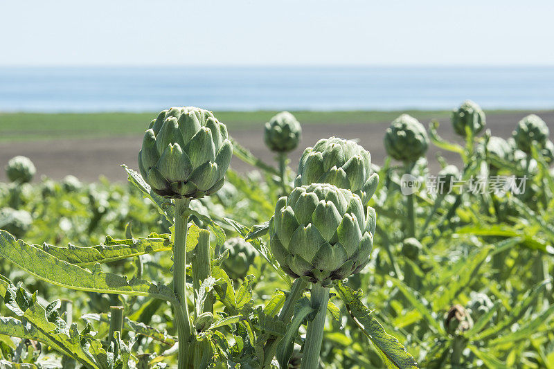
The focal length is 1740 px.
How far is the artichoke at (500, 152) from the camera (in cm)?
462.5
